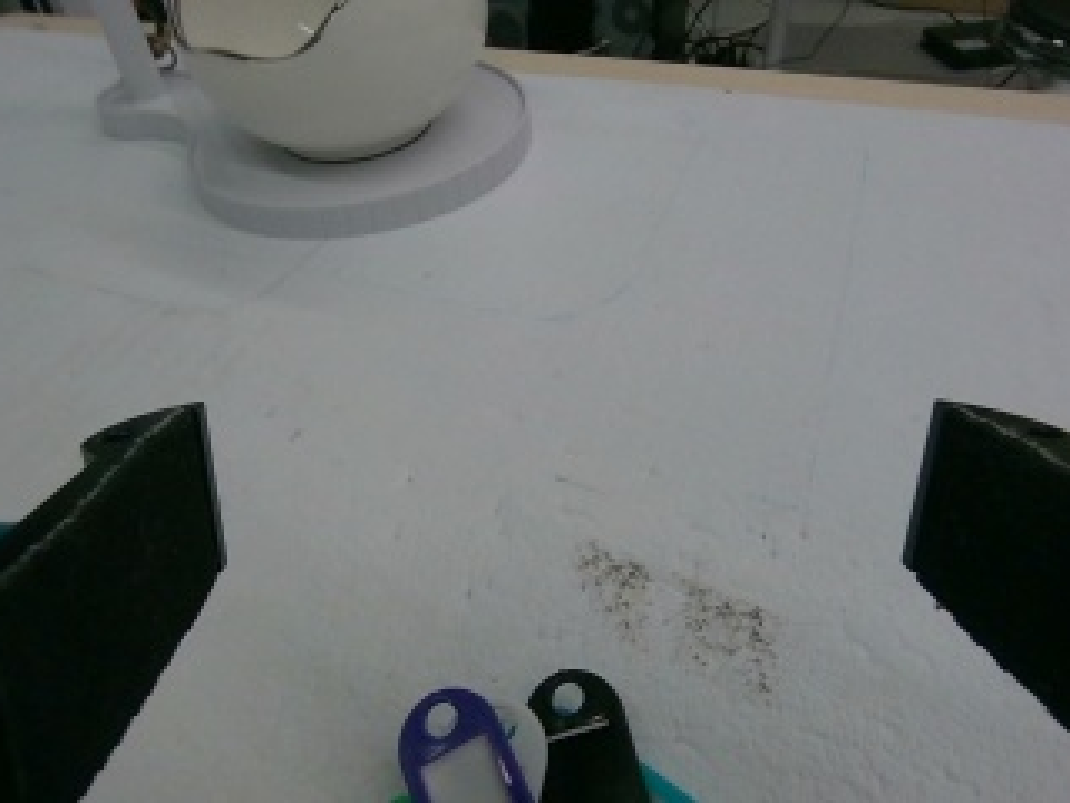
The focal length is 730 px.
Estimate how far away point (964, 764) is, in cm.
14.6
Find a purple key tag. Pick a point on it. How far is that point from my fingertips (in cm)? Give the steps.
Where the fingertips would meet: pixel (542, 442), depth ≈ 11.2 cm
Purple key tag: pixel (456, 761), depth ≈ 14.2 cm
Forward = object depth - fingertip depth = 14.2 - 11.2 = 3.0 cm
Right of the fingertips ≈ -1.4 cm
Down from the fingertips ≈ 6.4 cm
Distance = √(forward² + right² + down²) = √(3.0² + (-1.4)² + 6.4²) = 7.2 cm
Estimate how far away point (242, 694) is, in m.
0.171
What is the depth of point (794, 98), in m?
0.361
